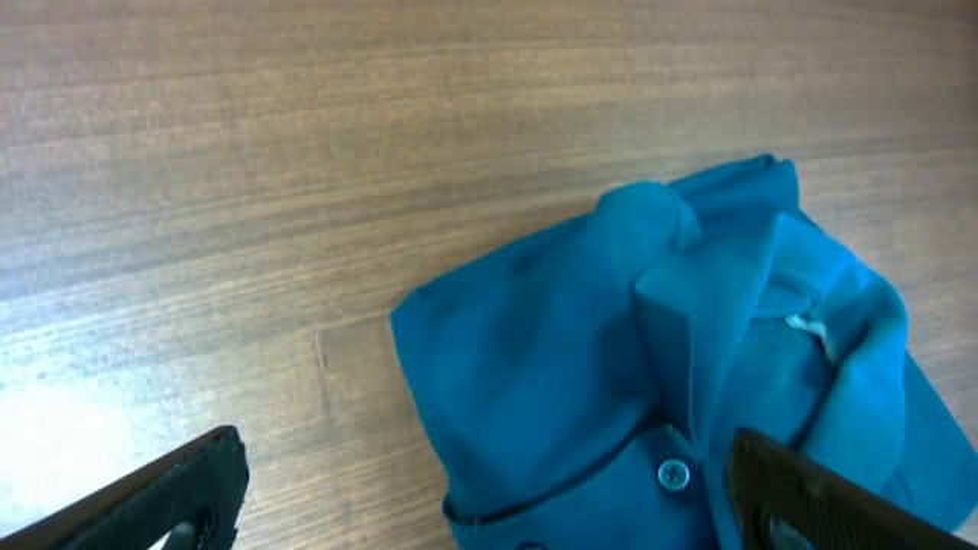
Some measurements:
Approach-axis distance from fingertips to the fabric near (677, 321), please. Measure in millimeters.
Approximately 99mm

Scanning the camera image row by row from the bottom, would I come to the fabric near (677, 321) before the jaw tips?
No

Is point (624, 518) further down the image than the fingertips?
Yes

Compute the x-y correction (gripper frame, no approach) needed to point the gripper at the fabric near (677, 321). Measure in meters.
0.08m right, then 0.03m down

